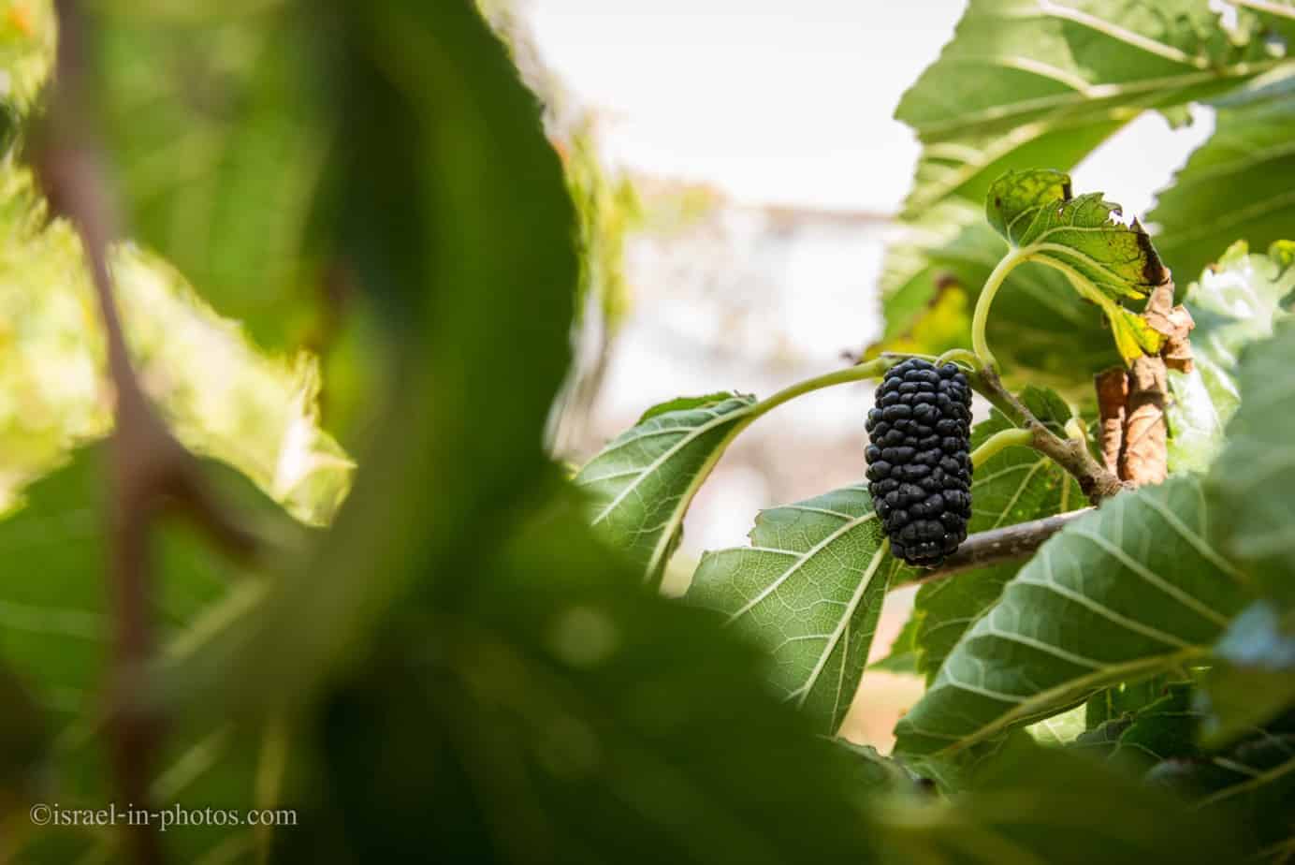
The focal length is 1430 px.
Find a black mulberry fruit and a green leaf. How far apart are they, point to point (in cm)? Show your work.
Black mulberry fruit: pixel (923, 459), depth: about 18.9 cm
Green leaf: pixel (1084, 618), depth: about 15.1 cm
Difference in the image plane: about 1.9 cm
Depth difference = 18.9 - 15.1 = 3.8 cm
Total distance = sqrt(difference in the image plane^2 + depth difference^2) = sqrt(1.9^2 + 3.8^2) = 4.2 cm
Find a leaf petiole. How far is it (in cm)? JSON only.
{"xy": [987, 301], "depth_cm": 19.9}
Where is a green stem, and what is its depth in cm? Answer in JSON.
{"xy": [820, 385], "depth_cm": 19.4}
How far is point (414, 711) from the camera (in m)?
0.11
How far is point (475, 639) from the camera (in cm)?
11.1
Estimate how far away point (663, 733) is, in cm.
11.0
